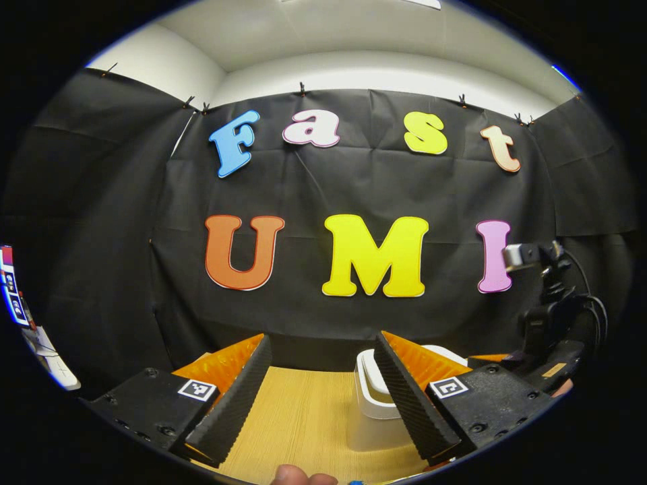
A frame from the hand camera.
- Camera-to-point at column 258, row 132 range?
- The point at column 258, row 132 has a depth from the camera of 786 millimetres.
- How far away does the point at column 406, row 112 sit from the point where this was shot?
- Looking through the camera, the point at column 406, row 112 is about 751 millimetres away.
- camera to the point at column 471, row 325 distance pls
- The point at column 471, row 325 has a depth from the camera of 571 millimetres.
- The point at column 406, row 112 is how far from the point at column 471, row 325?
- distance from the point at column 471, row 325 to the point at column 406, row 112 is roughly 1018 millimetres
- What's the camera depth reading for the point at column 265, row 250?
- The point at column 265, row 250 appears at a camera distance of 674 millimetres.
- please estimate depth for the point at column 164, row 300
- The camera sees the point at column 164, row 300 at a depth of 603 millimetres.
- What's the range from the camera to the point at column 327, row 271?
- The z-distance from the camera to the point at column 327, row 271 is 658 millimetres.
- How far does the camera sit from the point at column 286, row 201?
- In camera coordinates, the point at column 286, row 201 has a depth of 714 millimetres.
